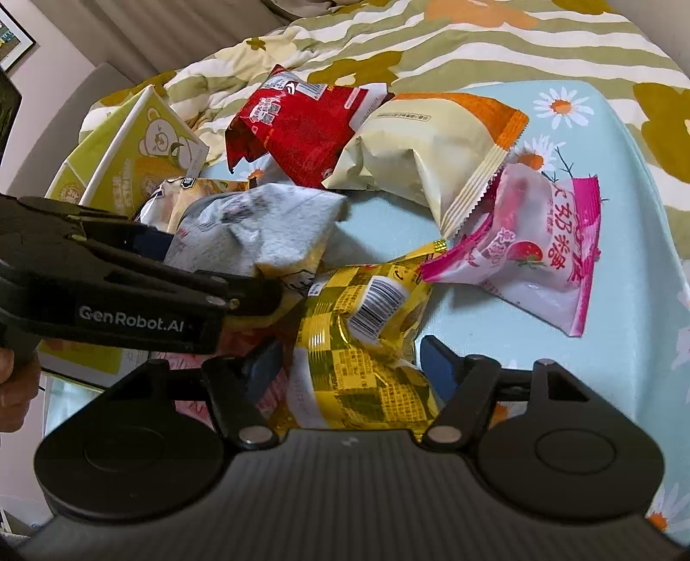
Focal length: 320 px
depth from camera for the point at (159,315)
Along the camera's viewing axis, the point at (159,315) is 8.5 centimeters out.
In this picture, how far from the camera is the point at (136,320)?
The distance from the camera to the point at (136,320) is 8.0 centimeters.
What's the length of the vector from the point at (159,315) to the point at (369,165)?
Between the point at (159,315) and the point at (369,165), the distance is 15.2 centimeters.
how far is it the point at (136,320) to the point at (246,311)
As the crow flies, the point at (136,320) to the point at (246,311) is 6.0 centimeters.
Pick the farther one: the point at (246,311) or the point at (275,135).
In terms of distance to the camera, between the point at (246,311) and the point at (275,135) the larger belongs to the point at (275,135).
